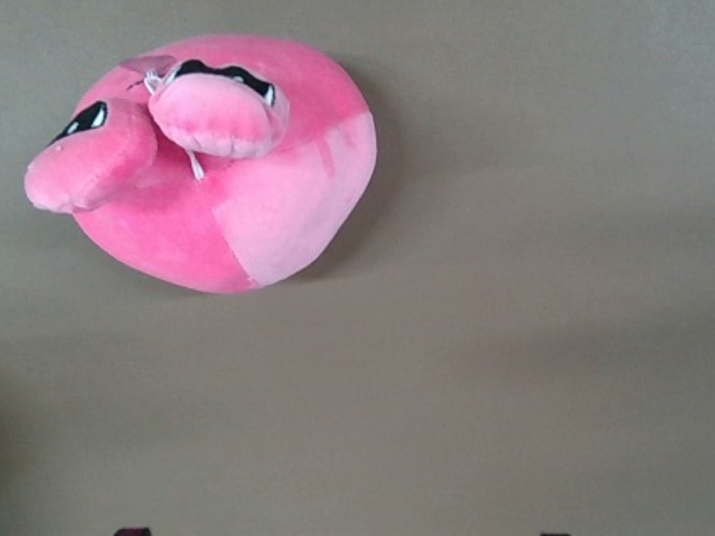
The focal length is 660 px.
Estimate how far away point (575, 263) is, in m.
0.48
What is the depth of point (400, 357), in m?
0.51
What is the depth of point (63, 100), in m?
0.46
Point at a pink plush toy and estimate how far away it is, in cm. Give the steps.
Position in the image: (227, 190)
Edges: (101, 79), (334, 231)
Size in pixels = √((334 − 101)² + (231 − 79)²) = 278 px
Actual size ≈ 14.8 cm
Distance from the camera = focal length × actual size / size in pixels = 660 × 14.8 / 278 = 35.1 cm
